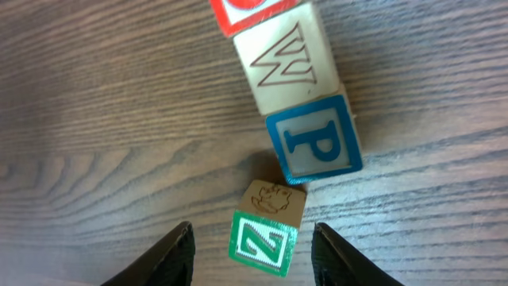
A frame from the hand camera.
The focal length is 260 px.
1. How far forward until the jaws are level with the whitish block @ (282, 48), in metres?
0.021 m
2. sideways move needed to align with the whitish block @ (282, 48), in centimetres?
right 1.1 cm
